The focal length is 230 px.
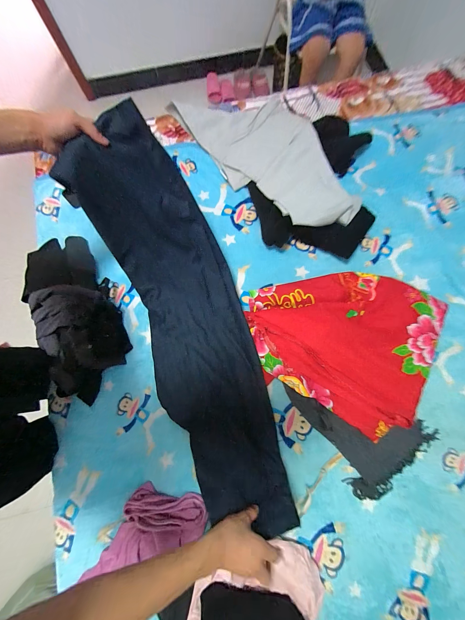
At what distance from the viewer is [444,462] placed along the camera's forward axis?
584 mm

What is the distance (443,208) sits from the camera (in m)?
0.730

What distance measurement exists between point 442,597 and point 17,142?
48.88 inches

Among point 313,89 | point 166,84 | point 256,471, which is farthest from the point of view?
point 166,84

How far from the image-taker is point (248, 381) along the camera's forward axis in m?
0.597

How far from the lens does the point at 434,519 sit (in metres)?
0.559

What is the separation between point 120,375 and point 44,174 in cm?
80.4

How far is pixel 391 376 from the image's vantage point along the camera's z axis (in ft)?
1.860

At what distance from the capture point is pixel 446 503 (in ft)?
1.852

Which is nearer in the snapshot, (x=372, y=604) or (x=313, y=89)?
(x=372, y=604)

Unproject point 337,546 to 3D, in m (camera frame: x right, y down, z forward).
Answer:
(0.247, 0.559, 0.554)

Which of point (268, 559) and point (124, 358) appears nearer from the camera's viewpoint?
point (268, 559)

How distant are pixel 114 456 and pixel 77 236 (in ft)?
2.122

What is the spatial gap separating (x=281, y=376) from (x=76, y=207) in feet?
2.799

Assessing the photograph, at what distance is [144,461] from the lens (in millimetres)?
597

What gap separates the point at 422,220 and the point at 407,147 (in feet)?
0.983

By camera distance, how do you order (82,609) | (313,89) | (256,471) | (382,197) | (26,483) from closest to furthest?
(82,609) → (256,471) → (26,483) → (382,197) → (313,89)

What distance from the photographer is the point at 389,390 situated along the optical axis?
1.777ft

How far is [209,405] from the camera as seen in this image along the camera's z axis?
1.918 ft

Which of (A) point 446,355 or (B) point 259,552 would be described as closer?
(B) point 259,552

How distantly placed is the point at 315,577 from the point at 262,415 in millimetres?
367

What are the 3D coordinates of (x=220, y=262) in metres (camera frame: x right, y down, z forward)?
(-0.031, -0.121, 0.603)

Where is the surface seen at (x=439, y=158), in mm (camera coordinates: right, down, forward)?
(699, -512, 788)
